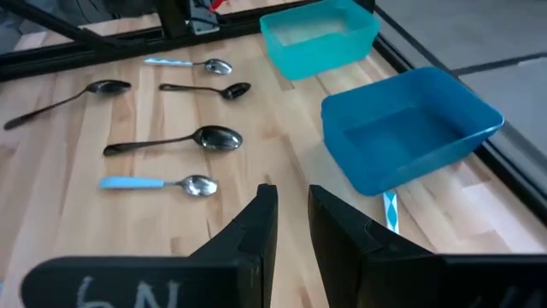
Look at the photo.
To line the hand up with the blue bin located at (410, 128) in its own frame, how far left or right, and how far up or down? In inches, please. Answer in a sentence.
To line the gripper up with the blue bin located at (410, 128) in its own frame, it should move 7.4 inches to the right and 2.1 inches down.
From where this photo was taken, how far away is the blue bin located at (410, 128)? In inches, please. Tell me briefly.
About 15.6 inches.
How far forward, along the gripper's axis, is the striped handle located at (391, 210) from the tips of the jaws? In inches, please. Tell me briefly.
6.8 inches in the pointing direction.
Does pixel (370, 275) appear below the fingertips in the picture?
Yes.
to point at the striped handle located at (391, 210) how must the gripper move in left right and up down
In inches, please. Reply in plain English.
4.8 inches to the right and 4.5 inches down, then it's aligned.
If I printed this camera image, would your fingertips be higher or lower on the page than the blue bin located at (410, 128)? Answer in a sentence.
In the camera image, the fingertips appear lower than the blue bin located at (410, 128).
